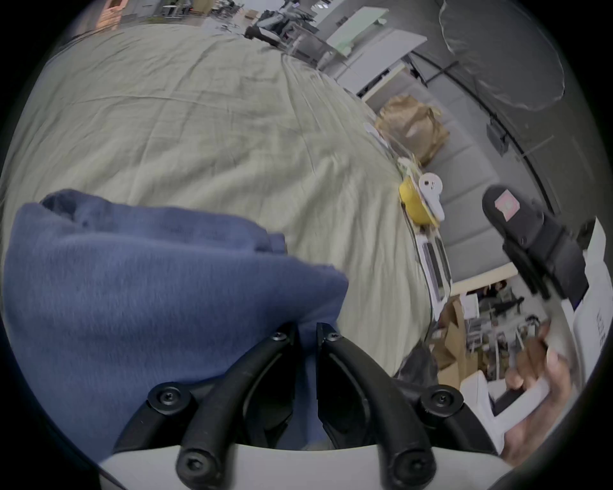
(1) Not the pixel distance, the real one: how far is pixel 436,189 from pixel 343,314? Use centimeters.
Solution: Approx. 44.8 cm.
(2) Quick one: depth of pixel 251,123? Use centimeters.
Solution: Approx. 19.2 cm.
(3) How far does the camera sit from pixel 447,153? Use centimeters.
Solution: Approx. 55.3 cm.
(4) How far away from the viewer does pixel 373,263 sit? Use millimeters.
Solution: Approx. 236 mm.
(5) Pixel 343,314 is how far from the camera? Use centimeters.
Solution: Approx. 17.1 cm.
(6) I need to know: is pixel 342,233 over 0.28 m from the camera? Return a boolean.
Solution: False
